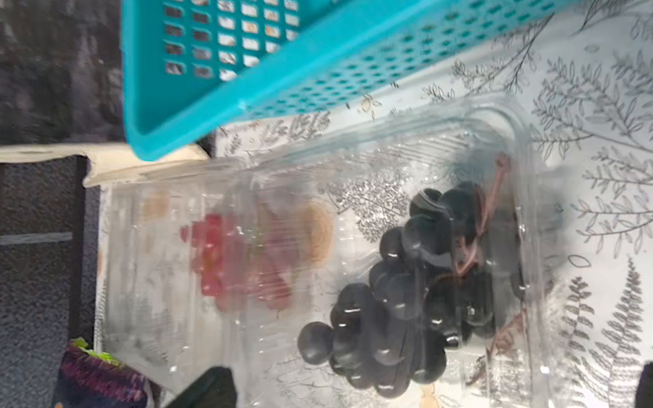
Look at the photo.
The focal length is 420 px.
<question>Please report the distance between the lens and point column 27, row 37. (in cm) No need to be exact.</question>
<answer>37 cm</answer>
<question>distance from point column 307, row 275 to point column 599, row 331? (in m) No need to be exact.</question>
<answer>0.19 m</answer>
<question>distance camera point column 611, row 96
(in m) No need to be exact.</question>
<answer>0.14 m</answer>
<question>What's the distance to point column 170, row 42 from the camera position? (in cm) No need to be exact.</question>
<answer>25 cm</answer>
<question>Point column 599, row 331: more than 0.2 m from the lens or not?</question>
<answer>No</answer>
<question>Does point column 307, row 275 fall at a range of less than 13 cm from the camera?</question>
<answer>No</answer>
